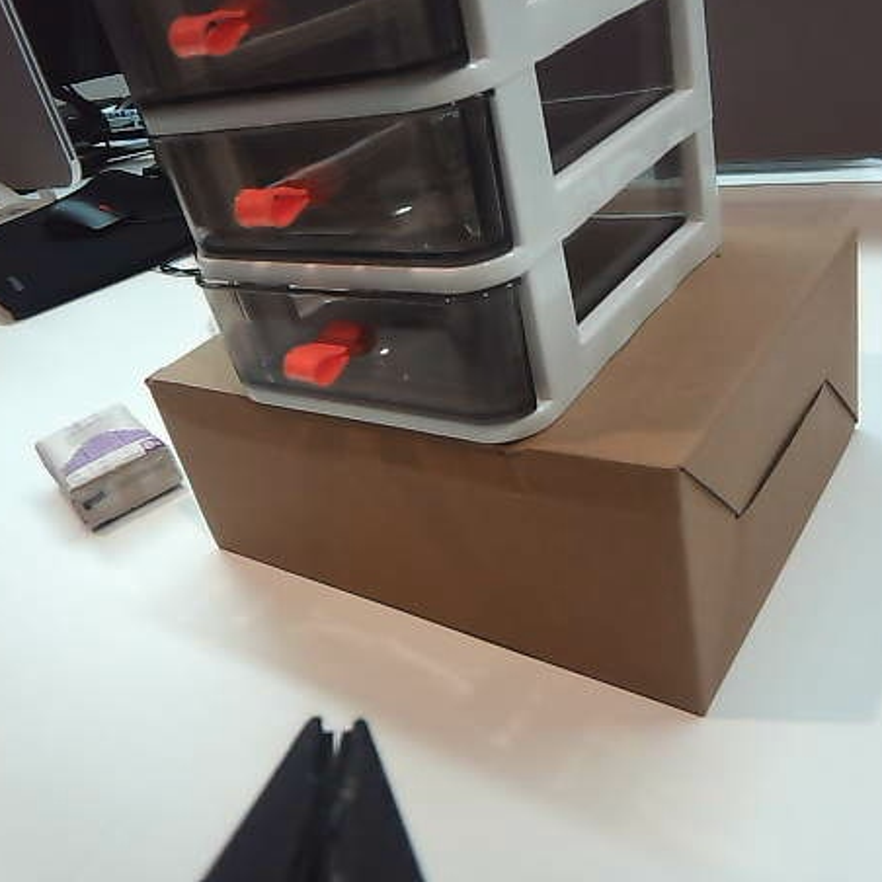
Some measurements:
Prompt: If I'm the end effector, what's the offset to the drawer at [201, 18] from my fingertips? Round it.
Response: 2in to the left, 2in up and 8in forward

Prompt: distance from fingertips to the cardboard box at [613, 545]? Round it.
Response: 7in

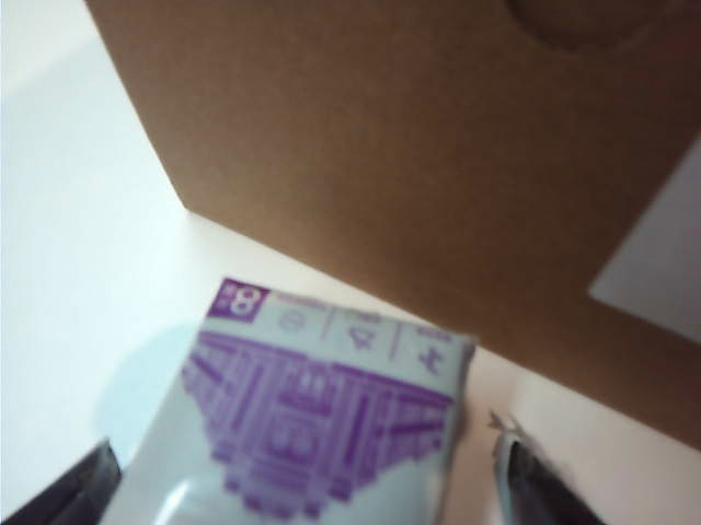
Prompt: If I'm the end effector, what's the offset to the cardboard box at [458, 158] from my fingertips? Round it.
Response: 1in to the right, 2in up and 1in forward

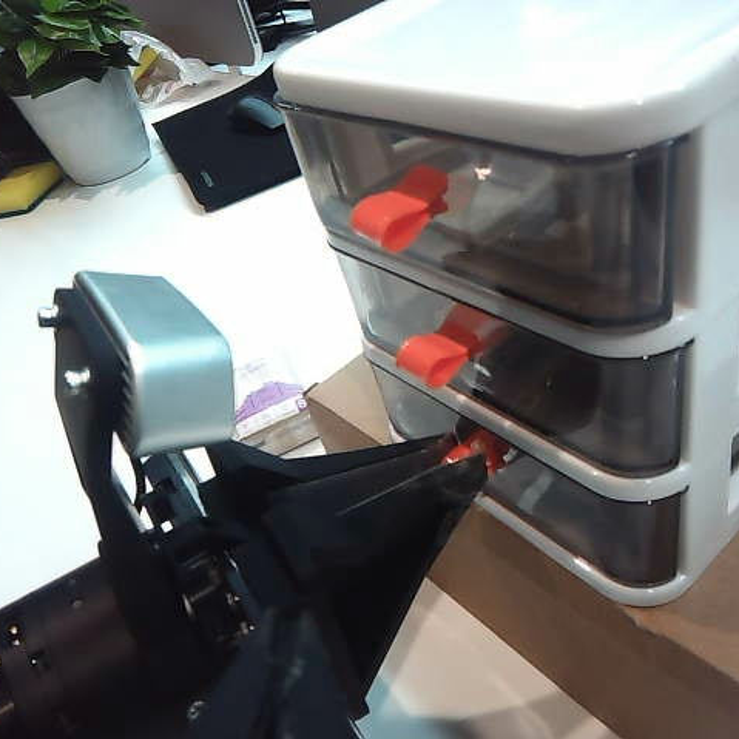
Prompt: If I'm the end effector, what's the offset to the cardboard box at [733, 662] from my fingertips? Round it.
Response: 4in to the right, 4in down and 3in forward

